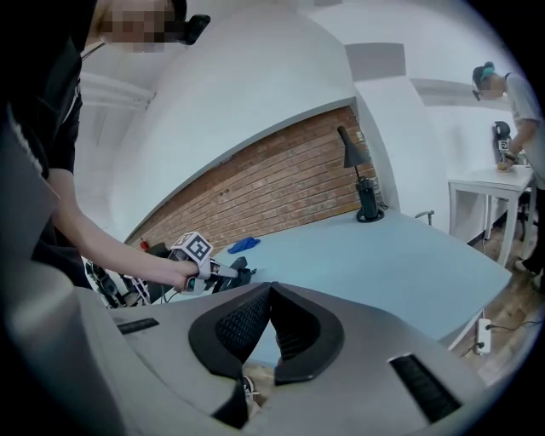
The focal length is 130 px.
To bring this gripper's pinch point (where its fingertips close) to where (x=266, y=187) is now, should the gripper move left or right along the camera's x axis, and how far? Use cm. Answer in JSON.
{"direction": "left", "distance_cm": 4.4}

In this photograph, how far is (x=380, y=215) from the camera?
50.7 cm

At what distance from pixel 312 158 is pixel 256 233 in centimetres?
68.5

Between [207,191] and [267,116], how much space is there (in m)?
0.78

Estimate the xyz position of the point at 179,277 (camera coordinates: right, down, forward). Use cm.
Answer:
(-22.7, 14.2, 25.4)

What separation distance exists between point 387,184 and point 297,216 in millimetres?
597

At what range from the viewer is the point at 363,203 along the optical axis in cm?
53.3

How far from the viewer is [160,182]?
1052 millimetres

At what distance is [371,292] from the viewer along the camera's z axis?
0.21 metres

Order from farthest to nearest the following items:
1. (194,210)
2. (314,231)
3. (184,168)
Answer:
(194,210) → (184,168) → (314,231)

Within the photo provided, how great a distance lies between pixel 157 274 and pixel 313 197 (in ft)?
2.79

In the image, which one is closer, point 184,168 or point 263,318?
point 263,318

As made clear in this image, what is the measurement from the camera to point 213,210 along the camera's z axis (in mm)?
1090

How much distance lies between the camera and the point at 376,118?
450 mm

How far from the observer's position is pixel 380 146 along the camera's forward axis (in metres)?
0.52

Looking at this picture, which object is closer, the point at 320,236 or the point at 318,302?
the point at 318,302

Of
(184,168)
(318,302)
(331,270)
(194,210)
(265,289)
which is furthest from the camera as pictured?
(194,210)

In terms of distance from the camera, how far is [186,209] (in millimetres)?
1195

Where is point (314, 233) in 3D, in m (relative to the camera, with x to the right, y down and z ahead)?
(0.221, 0.082, 0.667)

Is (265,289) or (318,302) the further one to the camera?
(265,289)

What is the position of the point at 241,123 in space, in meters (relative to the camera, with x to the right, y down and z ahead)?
(-0.205, -0.608, 0.705)

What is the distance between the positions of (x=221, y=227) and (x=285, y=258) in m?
0.78

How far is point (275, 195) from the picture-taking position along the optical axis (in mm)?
898

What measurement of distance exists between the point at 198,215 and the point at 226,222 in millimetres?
334

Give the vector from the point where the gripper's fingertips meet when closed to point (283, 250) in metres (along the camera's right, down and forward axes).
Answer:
(0.058, 0.102, 0.496)

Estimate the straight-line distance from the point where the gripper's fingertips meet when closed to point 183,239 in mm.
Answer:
297

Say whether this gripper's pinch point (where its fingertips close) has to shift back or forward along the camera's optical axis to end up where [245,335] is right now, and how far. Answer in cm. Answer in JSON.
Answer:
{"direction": "back", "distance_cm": 3.7}
